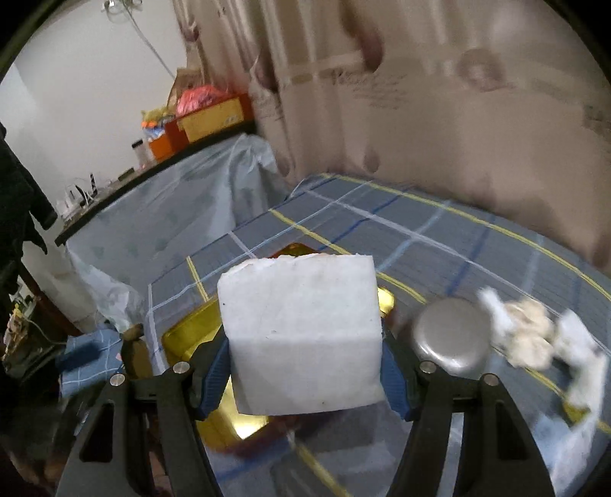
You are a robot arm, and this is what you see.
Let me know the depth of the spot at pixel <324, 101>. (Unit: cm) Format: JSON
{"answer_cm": 50.4}
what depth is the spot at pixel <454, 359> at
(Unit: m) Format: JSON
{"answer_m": 0.167}
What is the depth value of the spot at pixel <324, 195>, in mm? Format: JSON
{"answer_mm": 546}
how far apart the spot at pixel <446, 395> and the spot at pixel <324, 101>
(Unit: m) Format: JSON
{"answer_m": 0.635}
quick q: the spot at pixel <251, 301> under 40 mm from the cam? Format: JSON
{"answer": false}
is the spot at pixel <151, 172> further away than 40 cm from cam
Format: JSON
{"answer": true}
